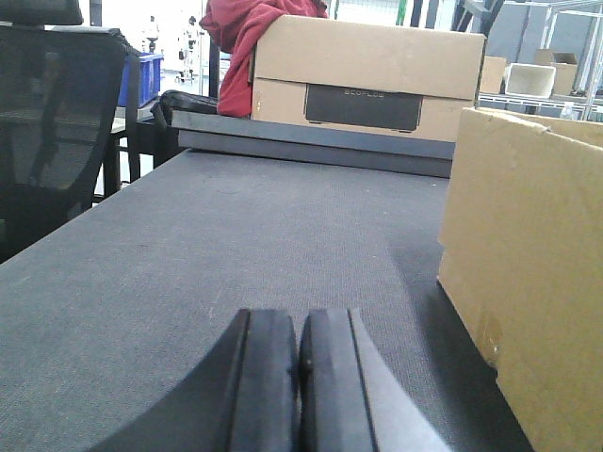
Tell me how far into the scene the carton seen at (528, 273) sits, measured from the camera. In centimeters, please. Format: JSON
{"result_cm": 30.9}
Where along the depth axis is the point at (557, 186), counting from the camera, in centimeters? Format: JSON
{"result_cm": 28.0}
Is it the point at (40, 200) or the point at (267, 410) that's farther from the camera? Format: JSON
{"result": "point at (40, 200)"}
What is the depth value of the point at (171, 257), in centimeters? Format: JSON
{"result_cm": 51.3}
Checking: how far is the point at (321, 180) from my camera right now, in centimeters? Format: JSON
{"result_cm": 86.5}
